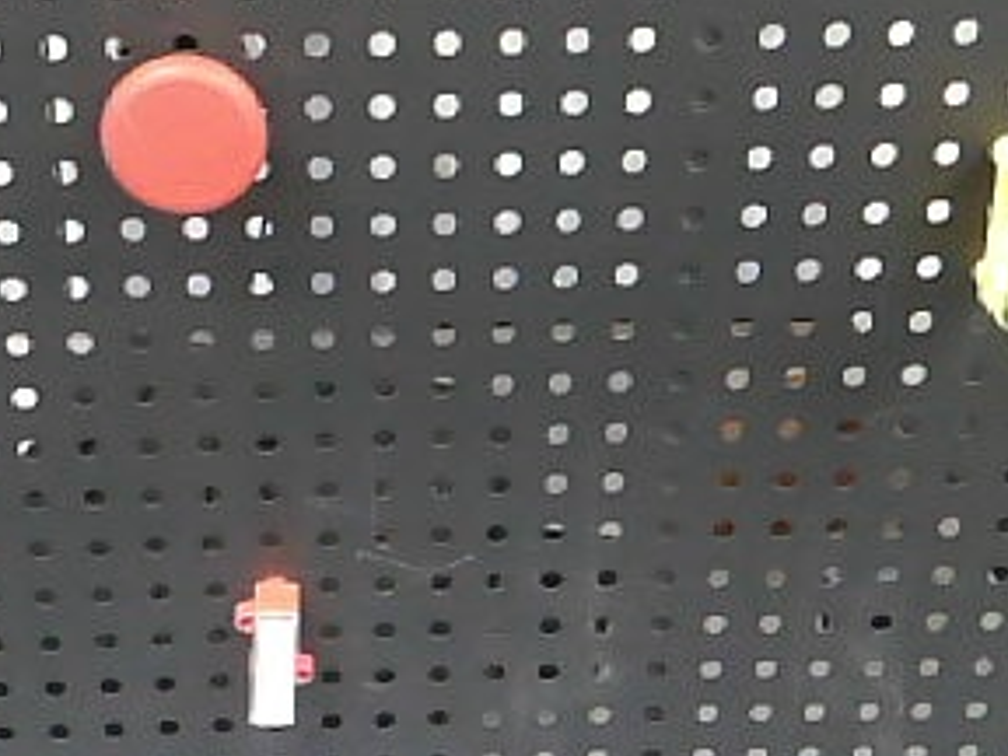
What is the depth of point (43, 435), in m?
0.46
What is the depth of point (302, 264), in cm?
44.0
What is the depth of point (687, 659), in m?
0.50
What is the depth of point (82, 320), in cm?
44.4
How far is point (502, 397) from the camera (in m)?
0.46
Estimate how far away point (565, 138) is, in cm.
42.8
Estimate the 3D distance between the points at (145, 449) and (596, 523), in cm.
12.6
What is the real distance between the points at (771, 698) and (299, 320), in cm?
18.3
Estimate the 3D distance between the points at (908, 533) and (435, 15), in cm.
19.9
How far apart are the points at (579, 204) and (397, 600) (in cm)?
12.9
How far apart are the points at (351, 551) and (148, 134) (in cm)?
14.1
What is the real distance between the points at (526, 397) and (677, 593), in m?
0.08
